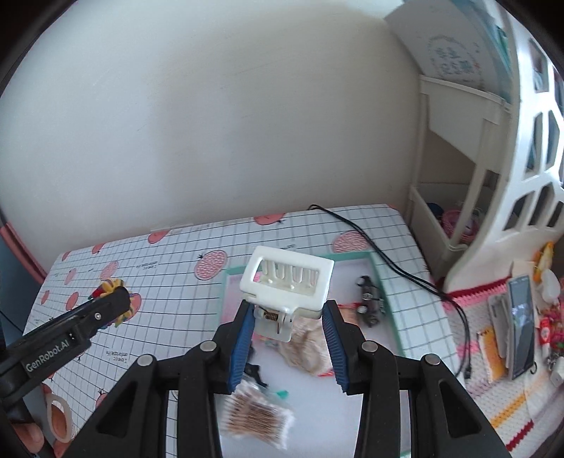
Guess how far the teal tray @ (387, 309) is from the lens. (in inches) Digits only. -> 9.8
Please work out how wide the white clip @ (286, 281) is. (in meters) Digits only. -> 0.047
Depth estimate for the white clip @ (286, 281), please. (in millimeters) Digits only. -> 129
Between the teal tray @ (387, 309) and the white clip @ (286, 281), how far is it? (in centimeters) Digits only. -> 18.4
